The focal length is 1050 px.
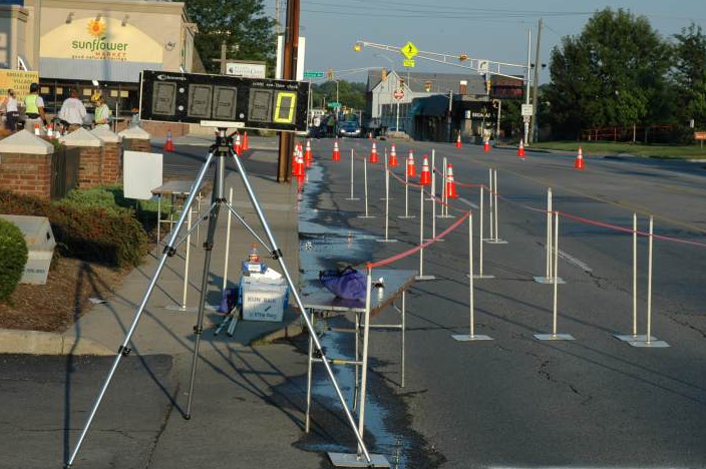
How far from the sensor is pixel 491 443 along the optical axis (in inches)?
252

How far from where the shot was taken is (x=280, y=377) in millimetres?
8033

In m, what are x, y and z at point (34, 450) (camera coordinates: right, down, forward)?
(-1.80, 1.22, 6.01)

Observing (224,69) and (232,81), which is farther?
(224,69)

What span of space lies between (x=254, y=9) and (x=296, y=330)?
6223cm

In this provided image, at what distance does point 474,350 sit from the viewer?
29.8 feet

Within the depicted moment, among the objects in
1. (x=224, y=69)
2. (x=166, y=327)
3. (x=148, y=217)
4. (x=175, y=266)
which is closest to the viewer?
(x=166, y=327)

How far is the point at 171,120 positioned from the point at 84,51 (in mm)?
46968

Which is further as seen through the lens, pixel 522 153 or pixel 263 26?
pixel 263 26

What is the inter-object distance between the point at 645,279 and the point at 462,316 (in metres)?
3.54

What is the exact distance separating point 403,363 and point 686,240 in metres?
10.4

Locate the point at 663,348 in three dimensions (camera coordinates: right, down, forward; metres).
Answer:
(2.74, 1.00, 9.24)

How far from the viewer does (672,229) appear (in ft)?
60.1

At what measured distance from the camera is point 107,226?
13112mm

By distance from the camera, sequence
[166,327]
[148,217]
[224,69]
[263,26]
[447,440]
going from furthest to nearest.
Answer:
1. [263,26]
2. [224,69]
3. [148,217]
4. [166,327]
5. [447,440]

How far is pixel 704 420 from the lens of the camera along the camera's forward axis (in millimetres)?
6959

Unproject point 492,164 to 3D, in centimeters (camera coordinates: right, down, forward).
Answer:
(509, -254, 3817)

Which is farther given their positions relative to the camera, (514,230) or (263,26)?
(263,26)

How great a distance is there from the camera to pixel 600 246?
1622cm

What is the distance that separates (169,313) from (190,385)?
3.10m

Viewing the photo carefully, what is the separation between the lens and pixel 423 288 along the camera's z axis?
12269 millimetres

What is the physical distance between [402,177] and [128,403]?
24.7 m

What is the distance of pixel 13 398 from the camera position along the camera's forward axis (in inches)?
280
